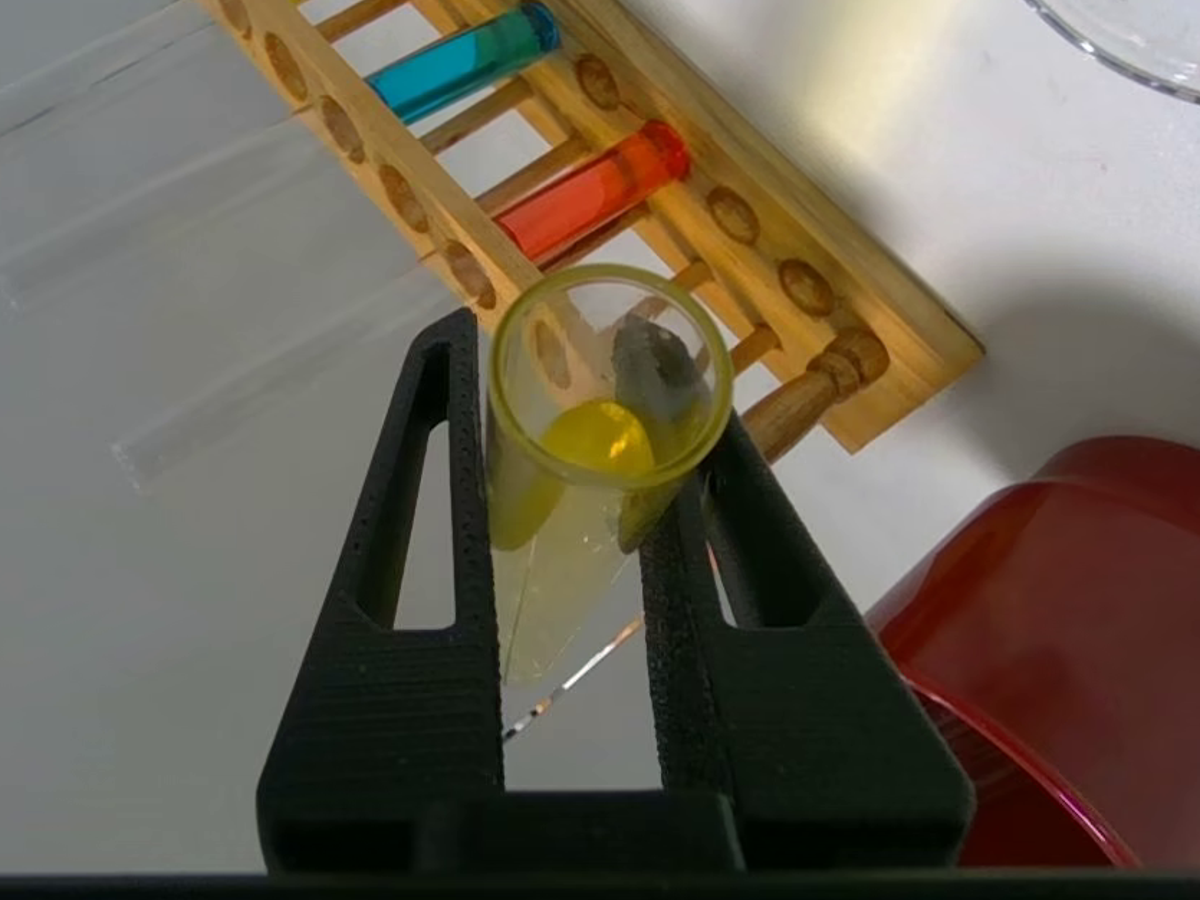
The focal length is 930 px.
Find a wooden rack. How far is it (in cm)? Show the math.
Location: (832, 315)
Opposite edges: (410, 243), (626, 12)
Size in the image = √((626 − 410)² + (243 − 12)²) = 316 px
Physical size ≈ 9.2 cm
Depth = focal length × physical size / size in the image = 930 × 9.2 / 316 = 27.1 cm
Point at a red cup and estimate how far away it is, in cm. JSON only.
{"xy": [1133, 624], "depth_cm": 17.8}
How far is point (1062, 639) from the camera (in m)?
0.18
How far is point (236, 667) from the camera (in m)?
0.41
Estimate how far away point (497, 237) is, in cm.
24.0
